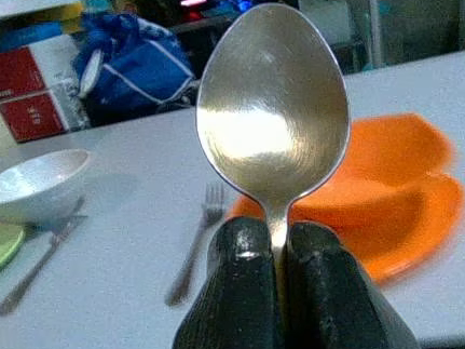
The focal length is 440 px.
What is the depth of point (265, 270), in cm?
7.3
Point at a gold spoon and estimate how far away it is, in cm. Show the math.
Position in the image: (273, 123)
Edges: (233, 185), (347, 132)
Span in pixels = √((347 - 233)² + (185 - 132)²) = 126 px
True span ≈ 3.5 cm
Distance = focal length · true span / span in pixels = 440 · 3.5 / 126 = 12.2 cm
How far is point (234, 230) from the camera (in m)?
0.086
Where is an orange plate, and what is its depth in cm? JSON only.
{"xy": [425, 230], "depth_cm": 33.4}
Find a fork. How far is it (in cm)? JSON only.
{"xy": [193, 246], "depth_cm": 42.2}
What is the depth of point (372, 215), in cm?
33.3
